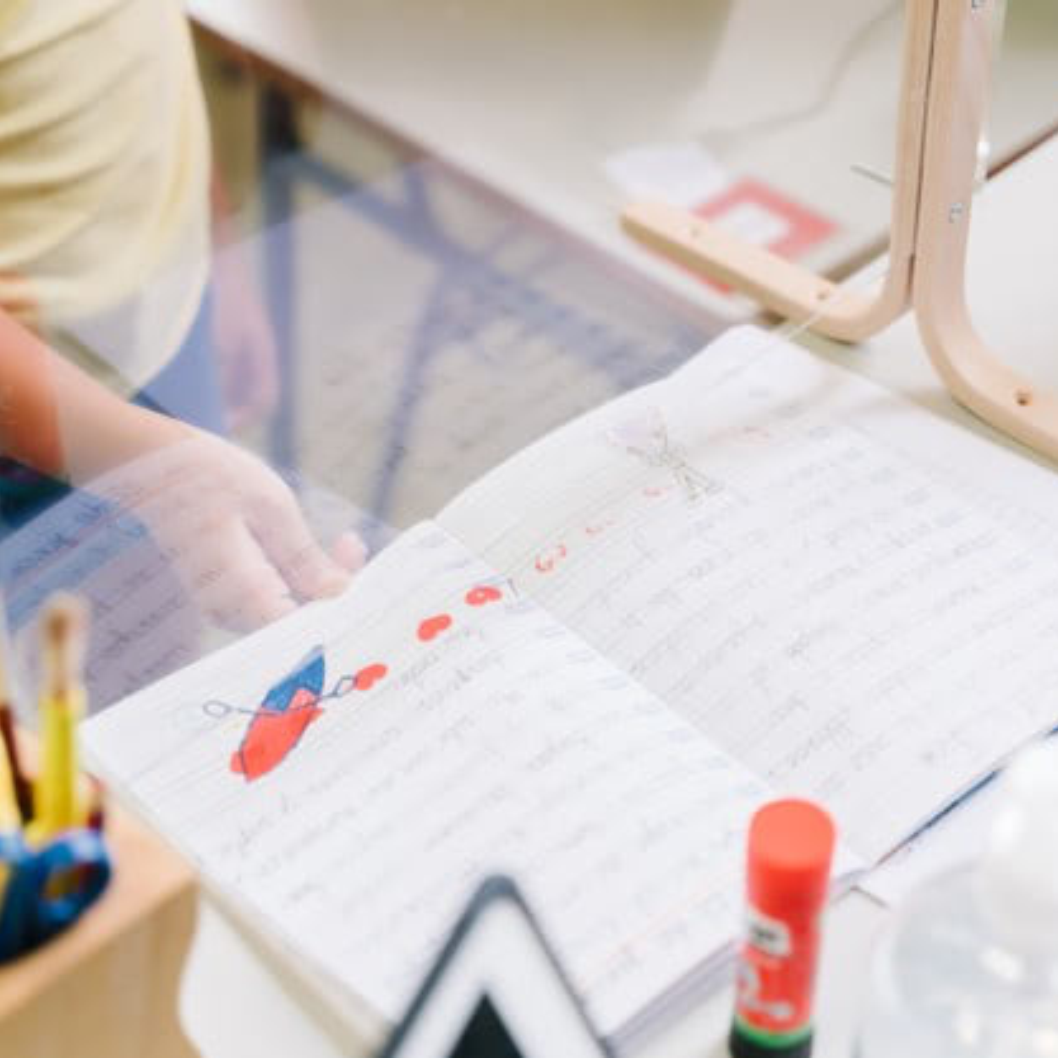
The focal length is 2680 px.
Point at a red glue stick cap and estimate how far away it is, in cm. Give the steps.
Location: (790, 853)
Edges: (777, 907), (800, 803)
Span in the image = sqrt((800 - 777)^2 + (907 - 803)^2) = 107 px
Physical span ≈ 3.3 cm
Distance from the camera = focal length * physical span / span in the image = 2680 * 3.3 / 107 = 82.7 cm
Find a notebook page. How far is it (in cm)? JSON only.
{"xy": [800, 582], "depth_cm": 106.3}
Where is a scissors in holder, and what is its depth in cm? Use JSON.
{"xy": [19, 899], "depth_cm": 70.5}
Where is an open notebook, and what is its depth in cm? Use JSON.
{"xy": [620, 686], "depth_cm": 100.0}
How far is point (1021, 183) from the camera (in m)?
1.35
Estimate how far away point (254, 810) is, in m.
0.95
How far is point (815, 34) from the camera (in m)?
1.37
